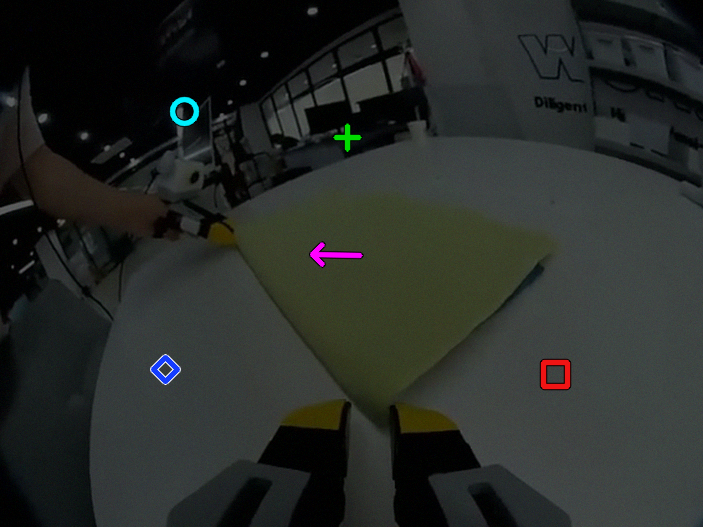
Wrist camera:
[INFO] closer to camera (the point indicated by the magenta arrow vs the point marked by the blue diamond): The point marked by the blue diamond
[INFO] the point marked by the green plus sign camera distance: 2.191 metres
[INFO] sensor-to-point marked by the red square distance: 0.099 metres
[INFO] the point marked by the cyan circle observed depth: 4.190 metres
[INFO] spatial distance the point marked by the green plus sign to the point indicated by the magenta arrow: 2.229 metres
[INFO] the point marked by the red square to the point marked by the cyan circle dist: 6.568 metres
